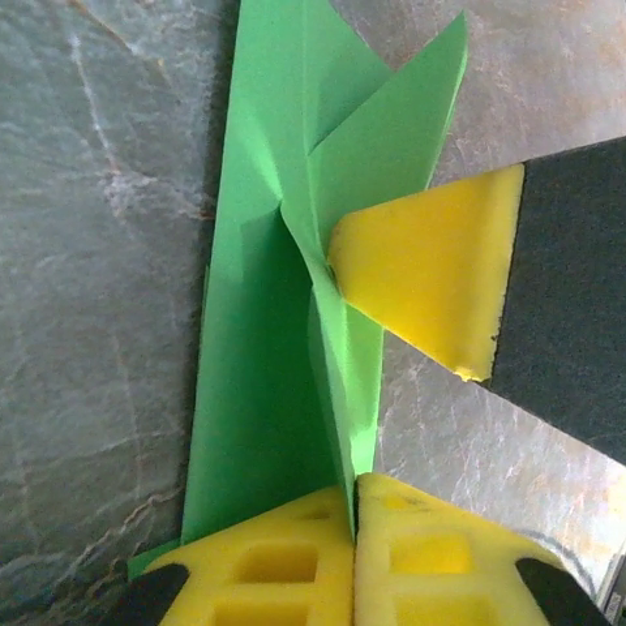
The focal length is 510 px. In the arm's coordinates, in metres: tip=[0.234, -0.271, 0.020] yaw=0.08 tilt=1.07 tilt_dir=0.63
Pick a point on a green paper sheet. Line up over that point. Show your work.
Green paper sheet: at (333, 136)
Spot straight below the gripper: (305, 492)
Error right in the image ≈ 0.006 m
Error up in the image ≈ 0.072 m
Image right, in the arm's axes = (cos(yaw), sin(yaw)) = (cos(0.08), sin(0.08)) = (0.997, 0.080)
Image up, in the arm's axes = (-sin(yaw), cos(yaw)) = (-0.080, 0.997)
Move = error right × image right + error up × image up = 0.006 × (0.997, 0.080) + 0.072 × (-0.080, 0.997) = (0.000, 0.072) m
New position = tip + move = (0.234, -0.271) + (0.000, 0.072) = (0.234, -0.199) m
Length of the move = √(0.000² + 0.072²) = 0.072 m
Already lined up (within 0.02 m)? 0.072 ≥ 0.02, so no
